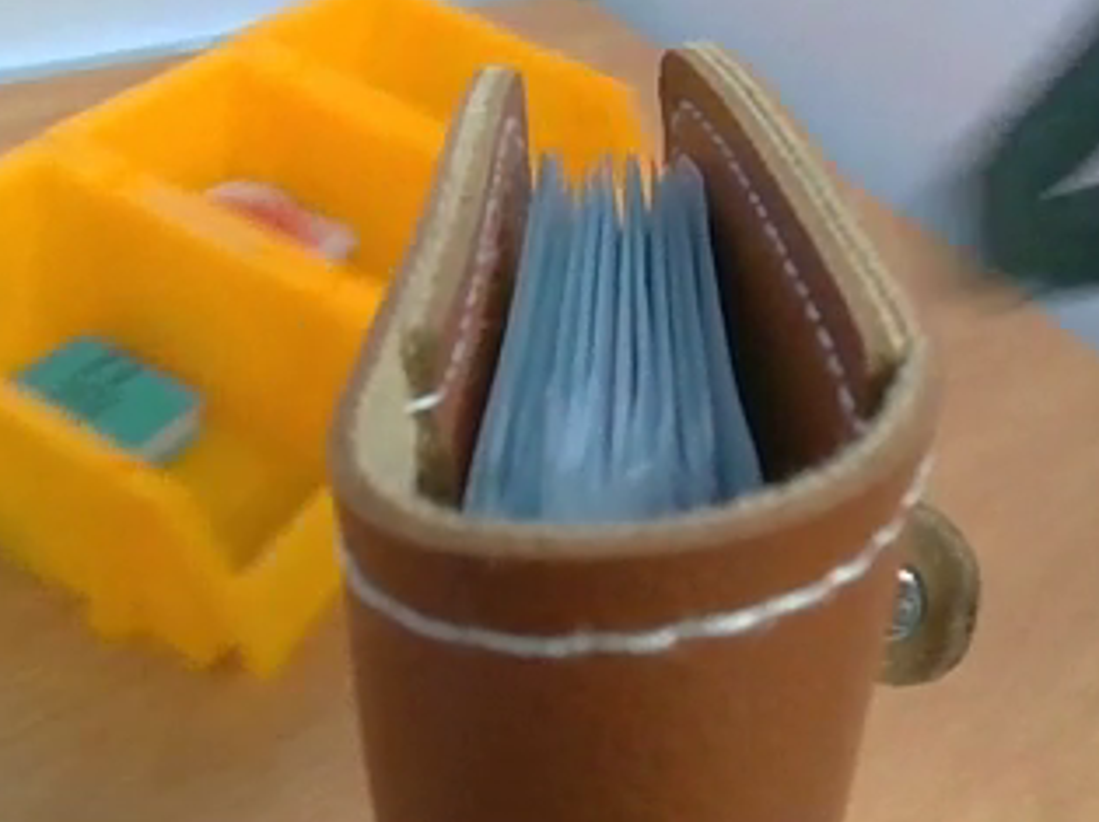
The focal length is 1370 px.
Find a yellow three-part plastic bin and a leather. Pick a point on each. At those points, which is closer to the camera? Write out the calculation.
Yellow three-part plastic bin: at (89, 236), depth ≈ 48.5 cm
Leather: at (624, 711), depth ≈ 4.4 cm
Comparison: 4.4 < 48.5
Closer to the camera: leather
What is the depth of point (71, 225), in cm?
48.3
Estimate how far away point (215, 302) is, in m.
0.479
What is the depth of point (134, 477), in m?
0.382
